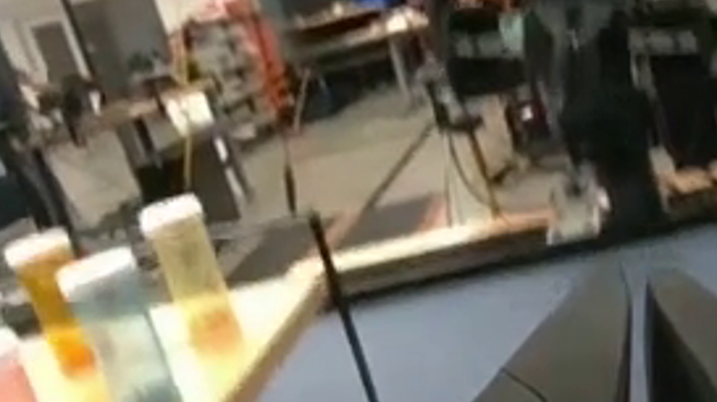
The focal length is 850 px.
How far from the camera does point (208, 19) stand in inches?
183.05

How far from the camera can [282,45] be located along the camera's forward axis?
4.660 meters

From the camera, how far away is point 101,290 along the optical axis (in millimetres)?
369

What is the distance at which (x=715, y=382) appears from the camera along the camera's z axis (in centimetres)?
6.9

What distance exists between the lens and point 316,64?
466.7cm
